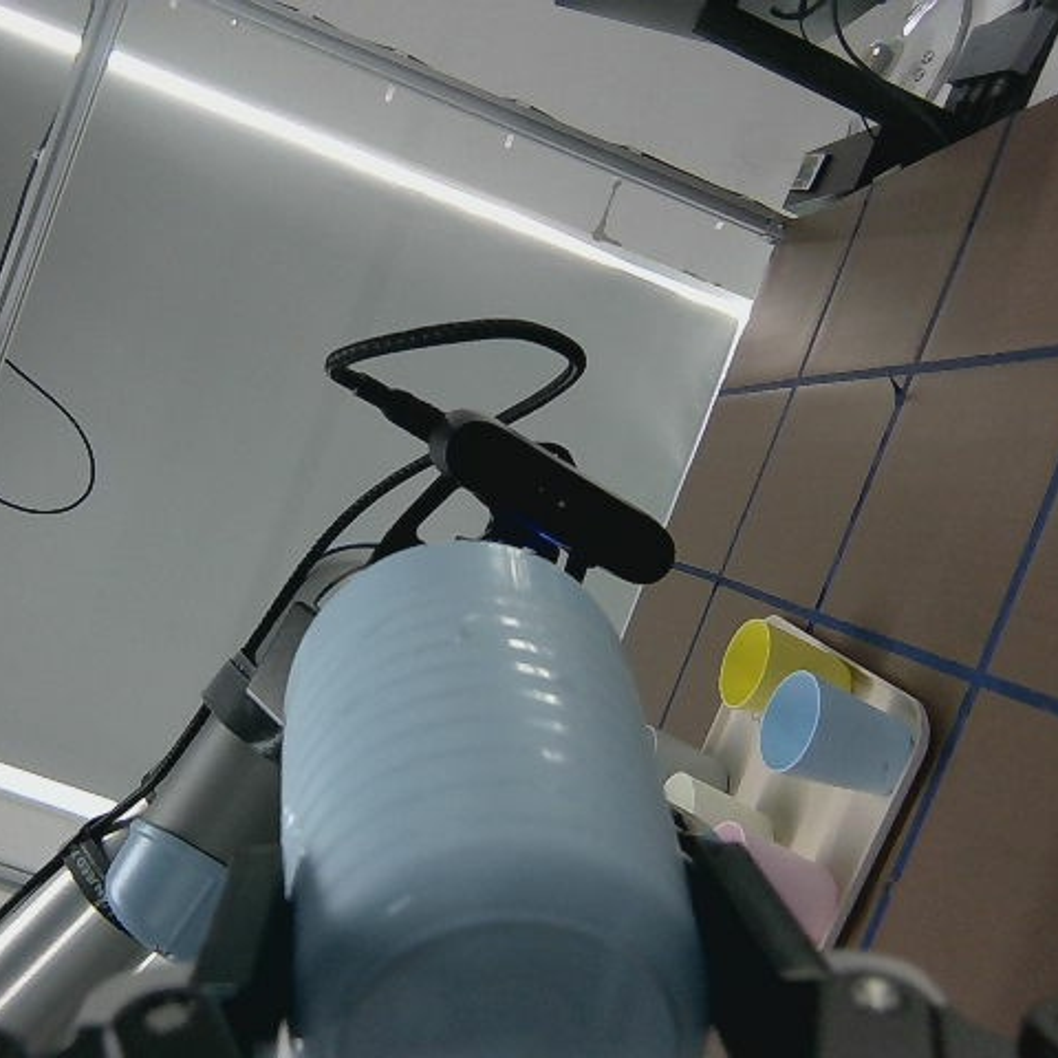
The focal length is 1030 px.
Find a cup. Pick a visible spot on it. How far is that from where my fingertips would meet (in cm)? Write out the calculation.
Where the fingertips would meet: pixel (489, 898), depth ~ 16.0 cm
Cup: pixel (823, 737), depth ~ 70.3 cm
Ahead = object depth - fingertip depth = 70.3 - 16.0 = 54.3 cm
Right of the fingertips ~ 26.9 cm
Down from the fingertips ~ 8.5 cm
Straight-line distance = sqrt(ahead**2 + right**2 + down**2) = sqrt(54.3**2 + 26.9**2 + 8.5**2) = 61.2 cm
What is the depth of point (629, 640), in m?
1.387
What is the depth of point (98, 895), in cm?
49.9
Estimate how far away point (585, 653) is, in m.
0.168
